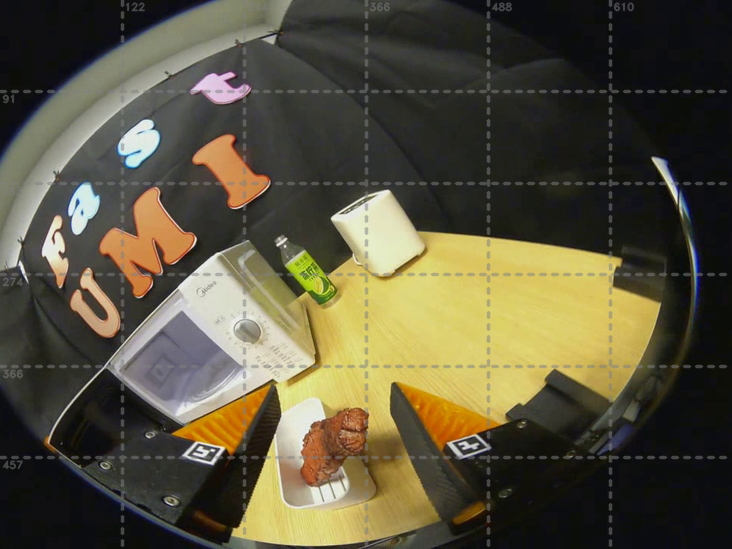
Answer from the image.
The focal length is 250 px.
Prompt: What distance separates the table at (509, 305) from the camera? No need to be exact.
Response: about 27 cm

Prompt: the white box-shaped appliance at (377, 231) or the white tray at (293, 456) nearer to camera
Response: the white tray

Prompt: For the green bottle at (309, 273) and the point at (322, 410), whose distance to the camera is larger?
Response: the green bottle at (309, 273)

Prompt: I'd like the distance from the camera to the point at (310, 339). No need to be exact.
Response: about 42 cm

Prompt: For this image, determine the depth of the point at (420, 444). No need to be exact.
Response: about 8 cm

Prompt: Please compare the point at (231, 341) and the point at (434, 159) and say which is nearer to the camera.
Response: the point at (231, 341)

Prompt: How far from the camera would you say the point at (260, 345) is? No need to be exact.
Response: about 33 cm

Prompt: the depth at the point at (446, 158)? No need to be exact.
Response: about 76 cm

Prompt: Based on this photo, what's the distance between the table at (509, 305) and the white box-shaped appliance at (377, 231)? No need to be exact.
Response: about 30 cm

